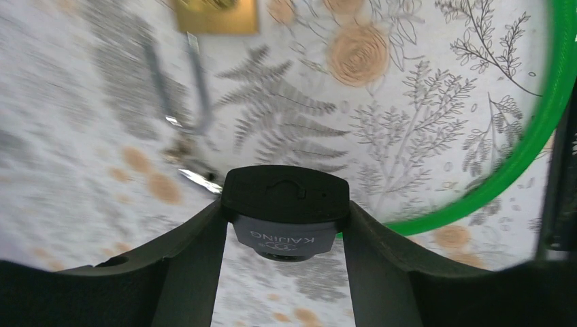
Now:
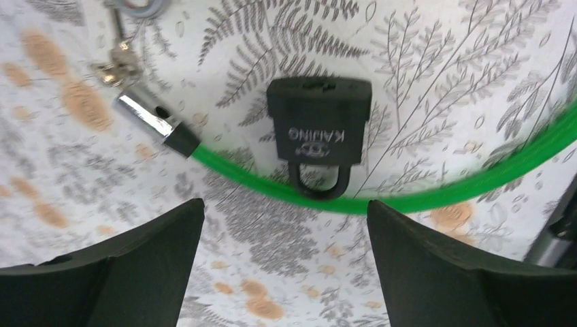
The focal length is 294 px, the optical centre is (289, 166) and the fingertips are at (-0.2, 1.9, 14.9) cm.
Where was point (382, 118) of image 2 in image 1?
[373, 173]
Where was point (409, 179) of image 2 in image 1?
[406, 214]
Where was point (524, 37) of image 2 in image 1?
[458, 107]
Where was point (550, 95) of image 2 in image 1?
[494, 141]
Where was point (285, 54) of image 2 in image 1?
[292, 140]
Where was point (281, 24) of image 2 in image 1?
[285, 122]
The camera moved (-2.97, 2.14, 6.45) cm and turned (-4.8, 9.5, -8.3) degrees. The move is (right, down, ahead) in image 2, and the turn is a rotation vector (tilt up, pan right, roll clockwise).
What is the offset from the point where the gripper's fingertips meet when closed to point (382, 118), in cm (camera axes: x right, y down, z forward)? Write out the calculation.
Match in image 1: (373, 173)
Lens distortion: small
With the camera's turn undone = (373, 173) rotated by (4.8, -9.5, 8.3) degrees = (322, 157)
Parallax in x = 322 - 382 = -60 px
Pixels from centre = 322 - 289 = 33 px
Depth = (focal length * move right - pixels from centre * move ahead) / parallax = (294 * (-2.97) - 33 * 6.45) / (-60) = (-873.18 - 212.85) / (-60) = -1086.03 / (-60) = 18.1 cm
Right of the camera = (x - centre x) * depth / focal length = (382 - 289) * 18.1 / 294 = 5.7 cm
Down from the camera = (y - centre y) * depth / focal length = (118 - 166) * 18.1 / 294 = -3.0 cm
Offset = (right, down, depth) - fingertips = (5.7, -3.0, 18.1) - (-0.2, 1.9, 14.9) = (5.9, -4.9, 3.2) cm
If I closed now, would that point be between the fingertips? no
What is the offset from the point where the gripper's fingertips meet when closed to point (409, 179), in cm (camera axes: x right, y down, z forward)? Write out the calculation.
Match in image 1: (406, 214)
Lens distortion: small
With the camera's turn undone = (406, 214) rotated by (4.8, -9.5, 8.3) degrees = (346, 199)
Parallax in x = 346 - 409 = -63 px
Pixels from centre = 346 - 289 = 57 px
Depth = (focal length * move right - pixels from centre * move ahead) / parallax = (294 * (-2.97) - 57 * 6.45) / (-63) = (-873.18 - 367.65) / (-63) = -1240.83 / (-63) = 19.7 cm
Right of the camera = (x - centre x) * depth / focal length = (409 - 289) * 19.7 / 294 = 8.0 cm
Down from the camera = (y - centre y) * depth / focal length = (179 - 166) * 19.7 / 294 = 0.9 cm
Offset = (right, down, depth) - fingertips = (8.0, 0.9, 19.7) - (-0.2, 1.9, 14.9) = (8.2, -1.0, 4.8) cm
If I closed now, would that point be between the fingertips? no
